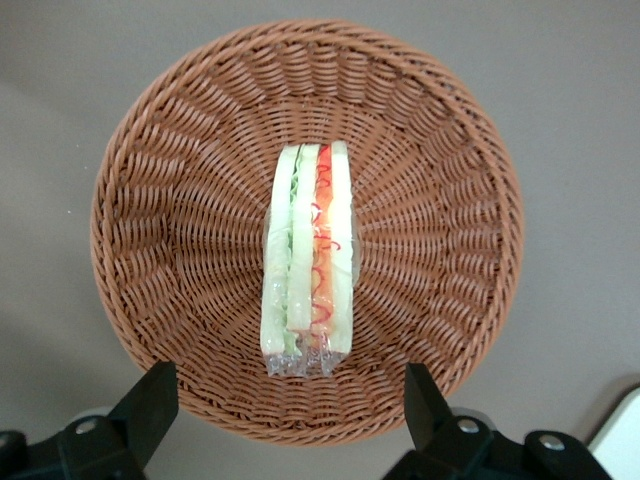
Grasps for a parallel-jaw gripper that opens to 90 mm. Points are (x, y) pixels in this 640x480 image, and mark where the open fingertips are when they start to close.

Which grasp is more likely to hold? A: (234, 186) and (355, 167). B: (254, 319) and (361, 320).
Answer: B

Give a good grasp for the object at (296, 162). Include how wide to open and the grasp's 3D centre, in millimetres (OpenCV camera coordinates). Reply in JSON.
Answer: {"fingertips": [[241, 297], [382, 270]], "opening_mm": 82, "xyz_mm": [-6, 22, 220]}

